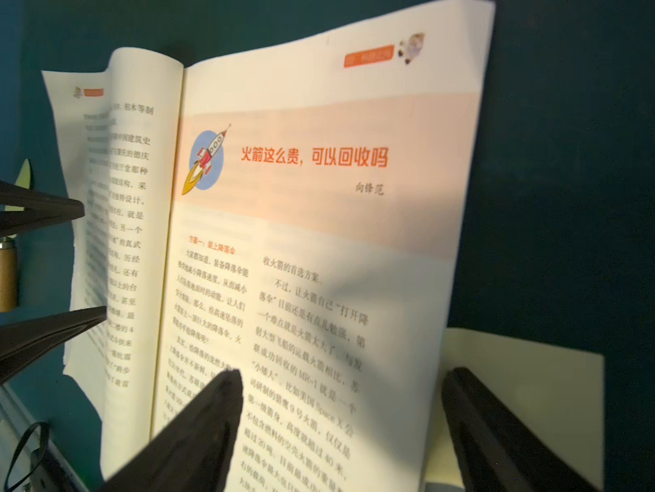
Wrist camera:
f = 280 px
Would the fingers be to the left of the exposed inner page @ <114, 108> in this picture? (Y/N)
N.

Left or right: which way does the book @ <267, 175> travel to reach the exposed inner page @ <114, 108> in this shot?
Left.

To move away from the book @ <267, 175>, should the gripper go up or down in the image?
Down.

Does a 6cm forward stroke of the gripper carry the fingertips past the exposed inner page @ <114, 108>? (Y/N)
N.

